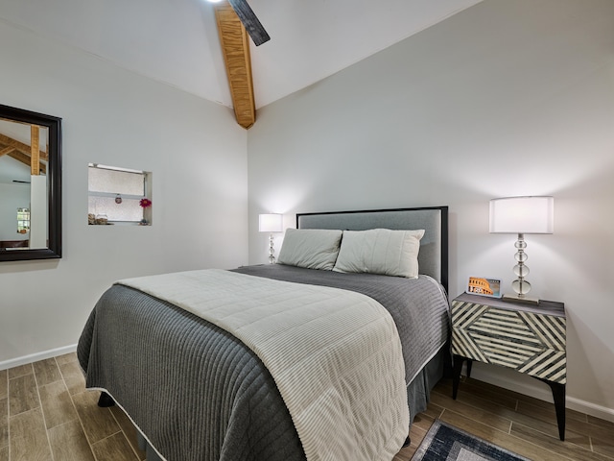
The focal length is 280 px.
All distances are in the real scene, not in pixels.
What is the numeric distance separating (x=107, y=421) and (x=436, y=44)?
3504 millimetres

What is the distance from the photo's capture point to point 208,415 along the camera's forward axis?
2.76 feet

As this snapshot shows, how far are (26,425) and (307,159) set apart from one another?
305 cm

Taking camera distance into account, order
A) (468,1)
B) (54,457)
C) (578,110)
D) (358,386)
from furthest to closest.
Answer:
1. (468,1)
2. (578,110)
3. (54,457)
4. (358,386)

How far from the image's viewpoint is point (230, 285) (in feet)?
5.22

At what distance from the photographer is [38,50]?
2.36m

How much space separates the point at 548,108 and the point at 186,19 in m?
3.20

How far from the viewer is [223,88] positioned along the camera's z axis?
353 centimetres

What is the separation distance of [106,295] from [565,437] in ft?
8.87

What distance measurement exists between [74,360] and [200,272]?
150 centimetres

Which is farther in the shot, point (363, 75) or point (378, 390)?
point (363, 75)

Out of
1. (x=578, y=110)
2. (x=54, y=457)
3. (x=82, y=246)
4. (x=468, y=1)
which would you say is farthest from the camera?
(x=82, y=246)

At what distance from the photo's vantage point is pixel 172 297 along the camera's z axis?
1.31 metres

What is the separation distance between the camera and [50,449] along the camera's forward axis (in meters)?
1.37

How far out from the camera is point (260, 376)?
2.57 feet

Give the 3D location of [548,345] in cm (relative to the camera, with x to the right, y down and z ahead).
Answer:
(127, 60, 145)

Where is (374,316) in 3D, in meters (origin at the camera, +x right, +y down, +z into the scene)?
(0.30, 0.38, 1.21)

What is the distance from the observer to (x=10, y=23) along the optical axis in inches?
87.9

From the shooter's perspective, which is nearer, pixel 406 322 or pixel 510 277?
pixel 406 322

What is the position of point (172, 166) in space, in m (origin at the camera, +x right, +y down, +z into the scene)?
(-1.57, -0.74, 3.22)

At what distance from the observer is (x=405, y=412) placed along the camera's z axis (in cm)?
122

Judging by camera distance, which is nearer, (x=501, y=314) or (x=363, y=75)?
(x=501, y=314)

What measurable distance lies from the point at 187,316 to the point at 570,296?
87.9 inches
